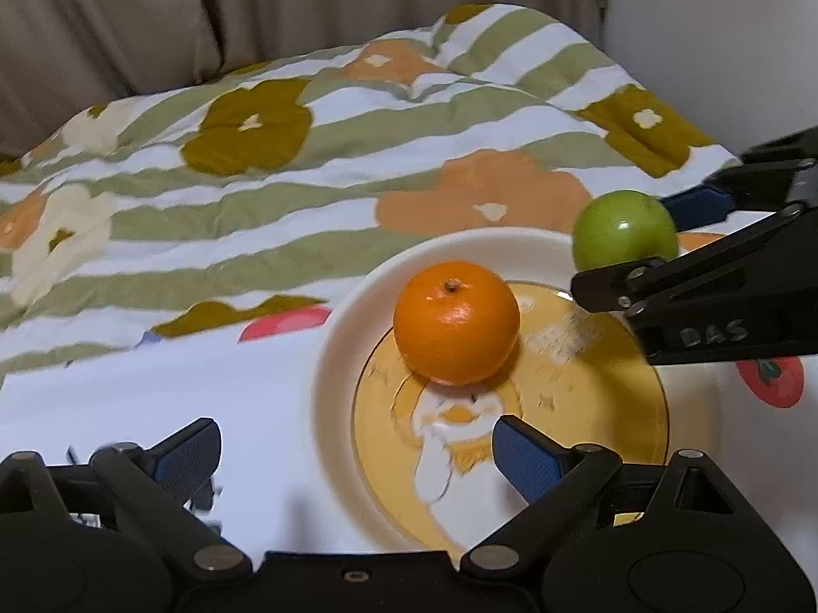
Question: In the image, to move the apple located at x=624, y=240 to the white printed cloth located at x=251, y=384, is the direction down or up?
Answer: down

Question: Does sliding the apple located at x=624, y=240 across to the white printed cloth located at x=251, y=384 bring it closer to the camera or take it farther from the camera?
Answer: farther

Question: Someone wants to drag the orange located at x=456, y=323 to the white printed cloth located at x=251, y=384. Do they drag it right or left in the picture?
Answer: left

